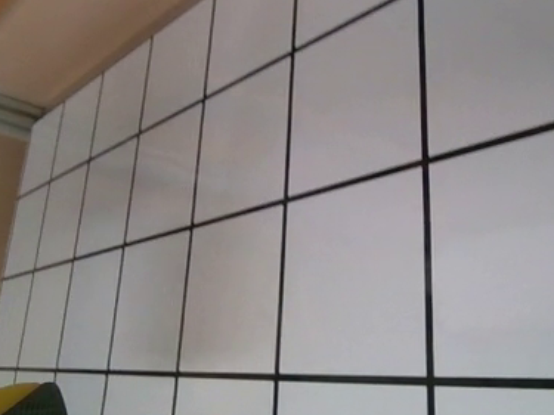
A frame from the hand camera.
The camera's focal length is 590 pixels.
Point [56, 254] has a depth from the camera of 23.7 inches.
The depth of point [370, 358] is 10.7 inches.
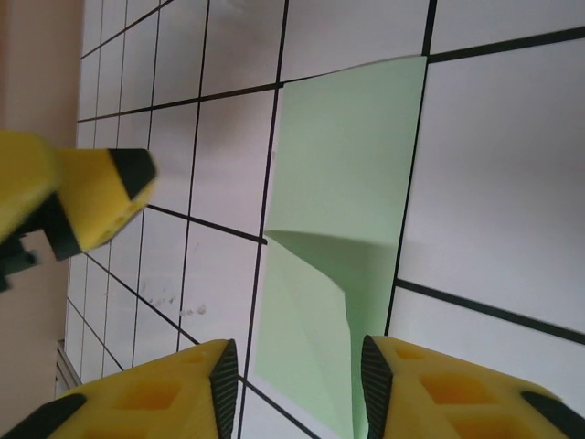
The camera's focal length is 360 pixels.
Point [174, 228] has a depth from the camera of 13.0 inches.
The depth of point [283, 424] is 8.7 inches.
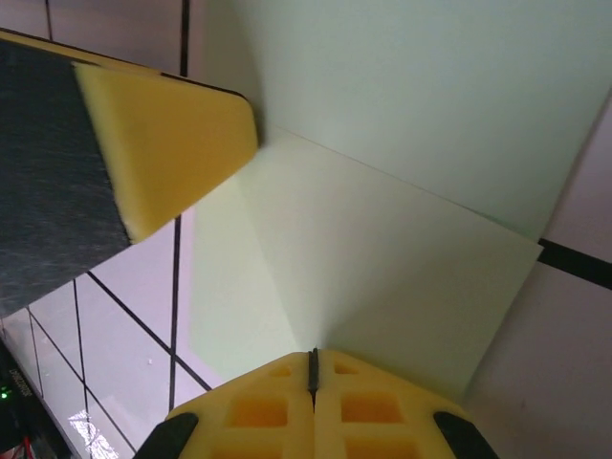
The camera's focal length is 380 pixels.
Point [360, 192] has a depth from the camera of 3.3 inches.
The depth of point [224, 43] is 4.0 inches.
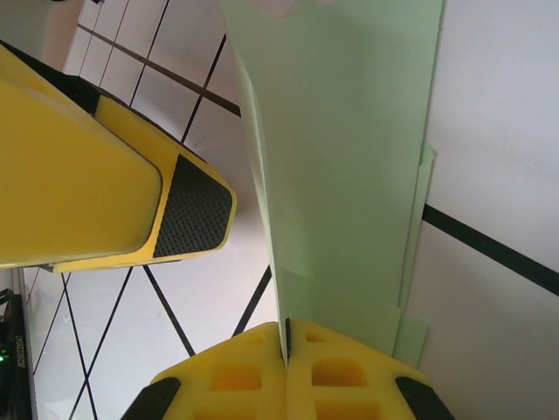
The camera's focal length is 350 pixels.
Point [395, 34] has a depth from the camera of 4.0 inches.
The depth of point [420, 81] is 3.7 inches.
